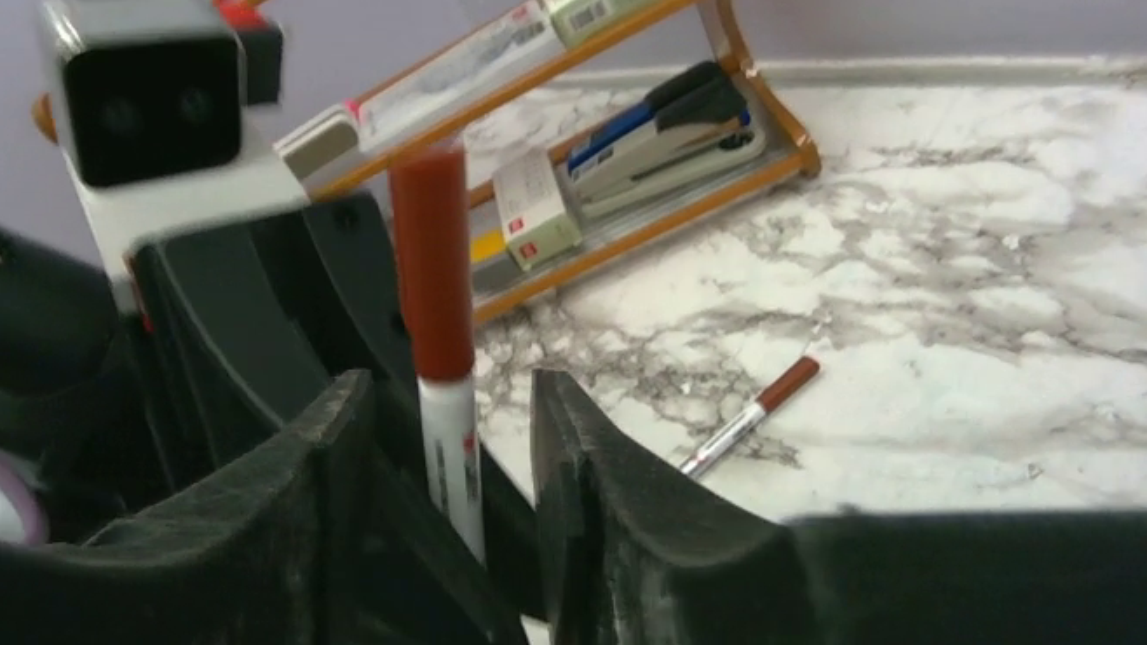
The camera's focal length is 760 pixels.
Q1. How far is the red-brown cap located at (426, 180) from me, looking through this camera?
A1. Approx. 111mm

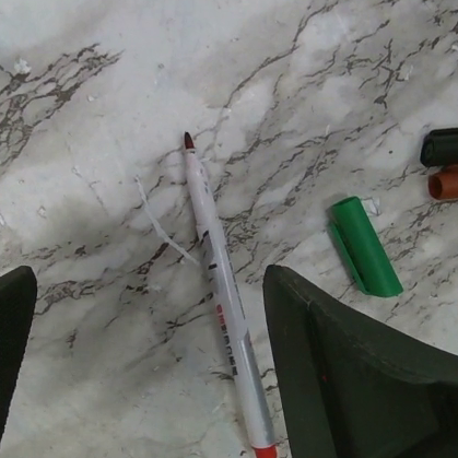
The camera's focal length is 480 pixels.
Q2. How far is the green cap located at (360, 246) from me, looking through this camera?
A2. Approx. 183mm

